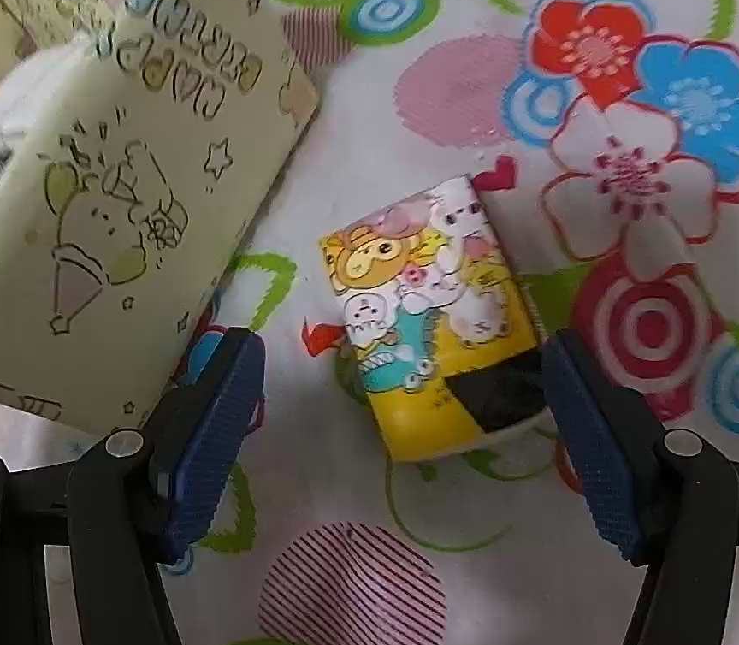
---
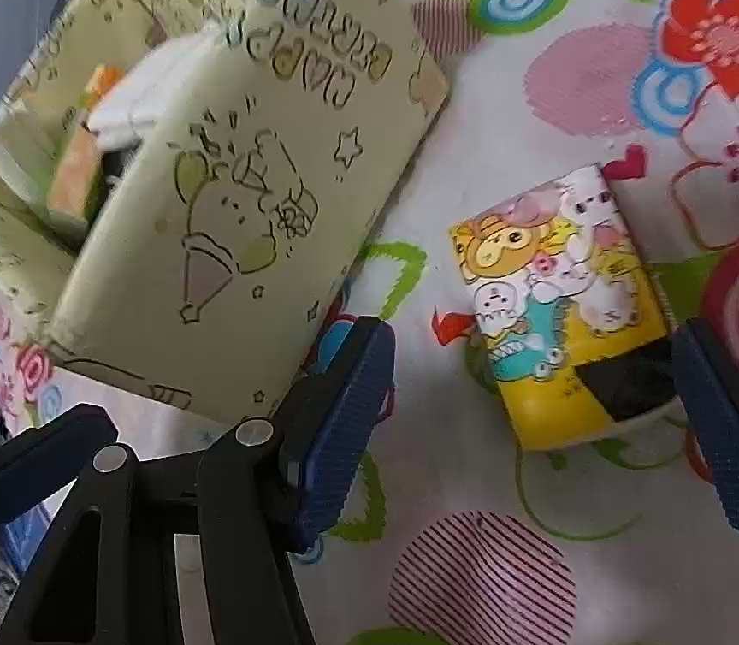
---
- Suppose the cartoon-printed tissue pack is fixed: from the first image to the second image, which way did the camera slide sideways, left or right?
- Left
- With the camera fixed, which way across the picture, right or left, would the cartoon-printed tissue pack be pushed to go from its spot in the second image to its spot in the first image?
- Left
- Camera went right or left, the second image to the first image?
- Right
